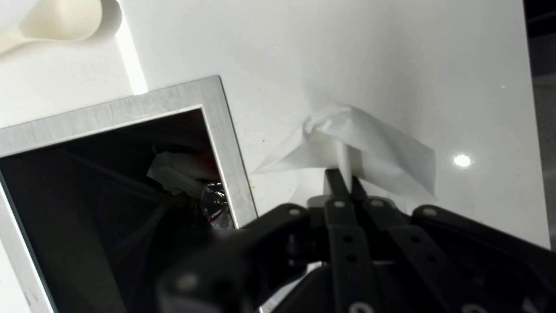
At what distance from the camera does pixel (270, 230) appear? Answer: 10.8 cm.
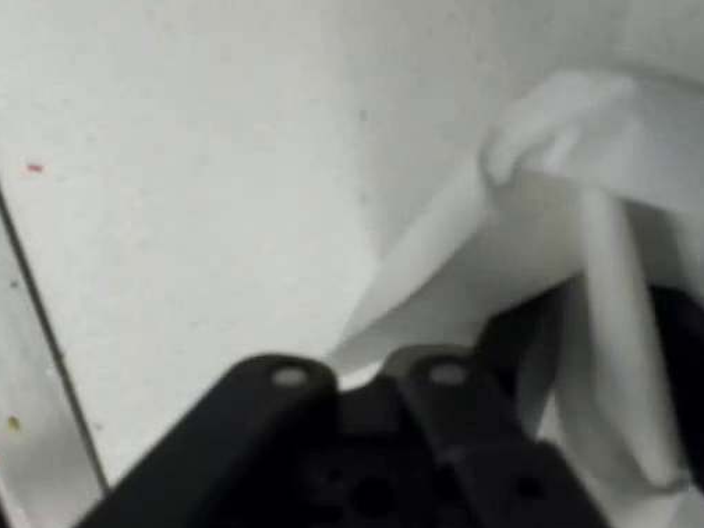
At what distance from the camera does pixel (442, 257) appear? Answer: 14.9 cm.
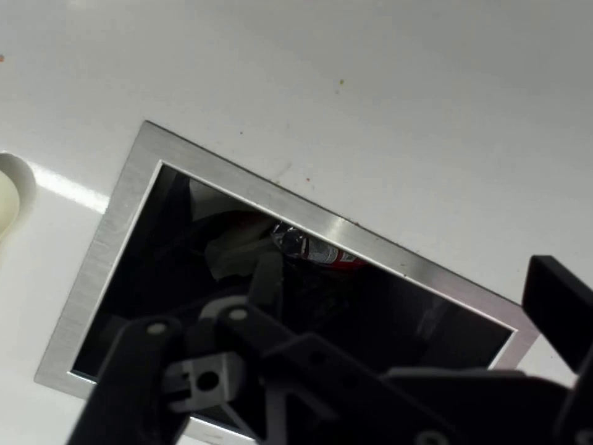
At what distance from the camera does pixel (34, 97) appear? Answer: 25.2 cm.
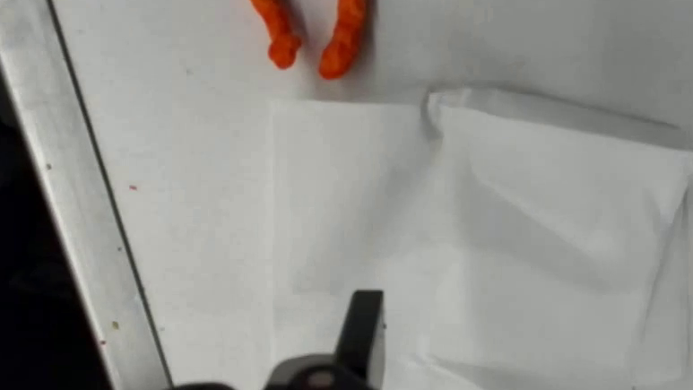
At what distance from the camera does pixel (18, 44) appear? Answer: 19.2 cm.
